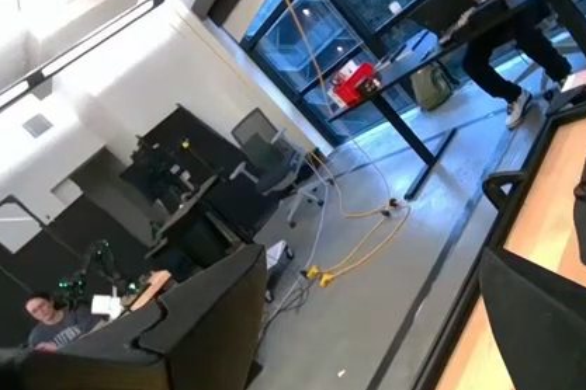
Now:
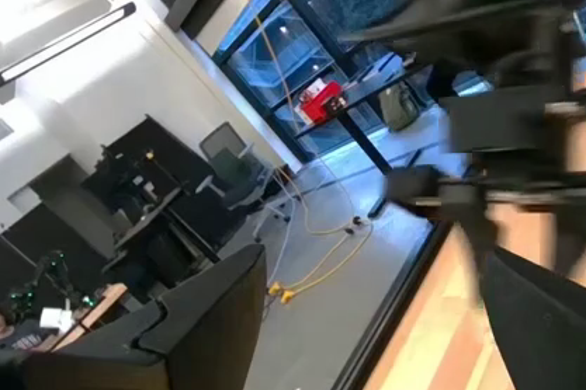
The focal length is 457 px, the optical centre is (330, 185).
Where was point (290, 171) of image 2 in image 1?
[321, 155]
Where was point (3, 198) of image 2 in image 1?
[47, 190]
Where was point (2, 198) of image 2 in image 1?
[45, 190]
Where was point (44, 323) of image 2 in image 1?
[95, 309]
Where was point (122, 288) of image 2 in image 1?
[166, 275]
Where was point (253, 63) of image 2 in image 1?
[277, 48]
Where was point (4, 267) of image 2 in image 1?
[53, 256]
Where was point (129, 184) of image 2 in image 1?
[167, 173]
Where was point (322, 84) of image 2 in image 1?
[354, 66]
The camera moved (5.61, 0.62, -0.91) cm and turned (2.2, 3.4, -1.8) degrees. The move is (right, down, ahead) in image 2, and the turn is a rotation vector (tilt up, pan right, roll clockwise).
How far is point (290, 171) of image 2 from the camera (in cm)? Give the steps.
In image 1: (321, 155)
Lens distortion: small
With the camera's turn undone = (321, 155) rotated by (-2.2, -3.4, 1.8) degrees = (295, 172)
Disparity in x = 295 - 290 = 5 px, too small to triangulate
Depth by eye ~ 522.7 cm
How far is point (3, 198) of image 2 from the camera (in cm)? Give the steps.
In image 1: (47, 190)
Lens distortion: small
With the camera's turn undone = (47, 190) rotated by (-2.2, -3.4, 1.8) degrees = (7, 198)
Disparity in x = 7 - 3 = 4 px, too small to triangulate
Depth by eye ~ 383.2 cm
